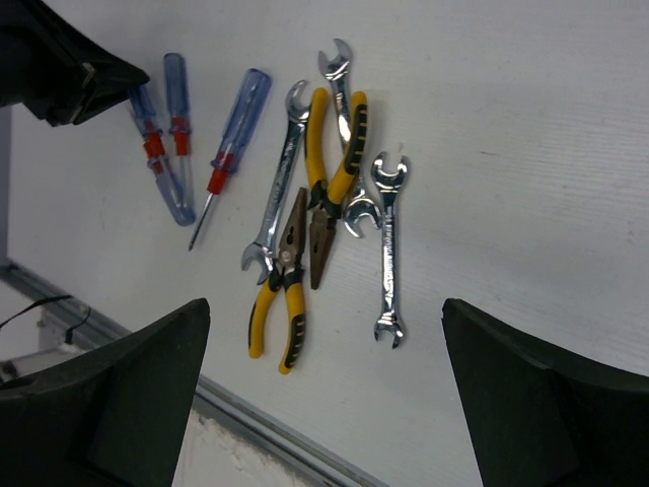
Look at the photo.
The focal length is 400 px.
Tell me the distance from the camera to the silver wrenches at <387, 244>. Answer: 307 mm
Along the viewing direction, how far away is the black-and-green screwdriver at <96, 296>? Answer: The camera can't see the black-and-green screwdriver from here.
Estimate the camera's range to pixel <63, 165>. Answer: 540 mm
